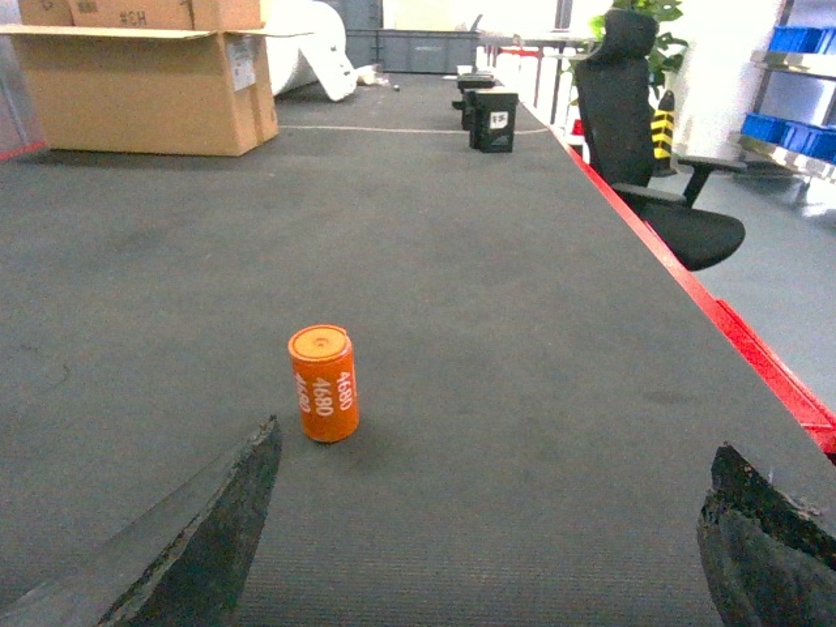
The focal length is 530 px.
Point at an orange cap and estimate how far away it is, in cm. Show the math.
Location: (324, 384)
Opposite edges: (316, 326), (337, 440)
Size in pixels = √((337 − 316)² + (440 − 326)²) = 116 px
Real size ≈ 8.9 cm
Depth = focal length × real size / size in pixels = 530 × 8.9 / 116 = 40.7 cm
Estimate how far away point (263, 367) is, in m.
0.487
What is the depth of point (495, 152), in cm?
125.0
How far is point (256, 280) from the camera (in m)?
0.648
